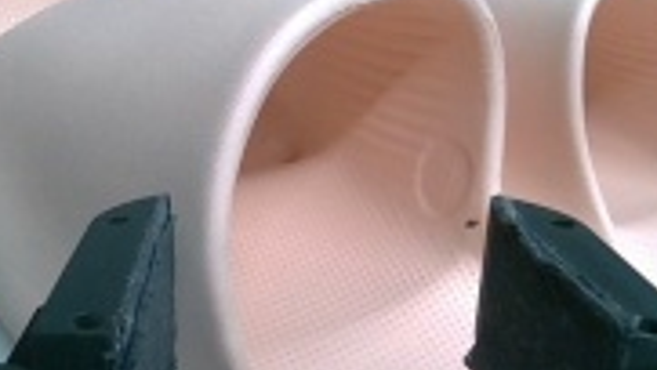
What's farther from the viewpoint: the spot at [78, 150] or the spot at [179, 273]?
spot at [78, 150]
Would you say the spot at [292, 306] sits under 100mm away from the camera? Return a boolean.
False
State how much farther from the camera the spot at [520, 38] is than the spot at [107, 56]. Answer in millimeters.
41
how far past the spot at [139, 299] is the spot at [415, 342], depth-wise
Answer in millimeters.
75
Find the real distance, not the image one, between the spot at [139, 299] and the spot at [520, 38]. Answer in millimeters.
131
